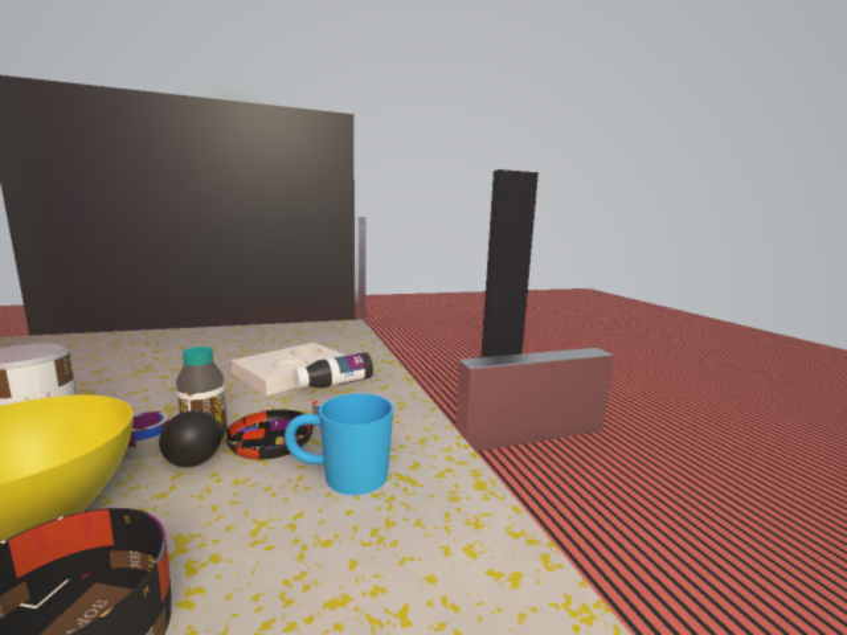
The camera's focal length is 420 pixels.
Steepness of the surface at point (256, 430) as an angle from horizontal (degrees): 2 deg
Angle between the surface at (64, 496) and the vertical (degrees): 25 deg
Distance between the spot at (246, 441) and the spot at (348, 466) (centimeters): 16.1 cm
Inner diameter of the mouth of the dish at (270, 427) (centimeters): 9.3 cm
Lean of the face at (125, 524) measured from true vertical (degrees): 0 deg
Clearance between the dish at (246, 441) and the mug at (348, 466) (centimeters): 3.3 cm
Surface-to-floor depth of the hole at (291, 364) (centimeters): 0.7 cm
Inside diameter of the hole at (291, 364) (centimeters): 5.4 cm
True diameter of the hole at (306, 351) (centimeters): 5.4 cm
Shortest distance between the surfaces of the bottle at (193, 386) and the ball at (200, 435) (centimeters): 0.9 cm
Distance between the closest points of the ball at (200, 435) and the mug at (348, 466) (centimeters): 7.5 cm
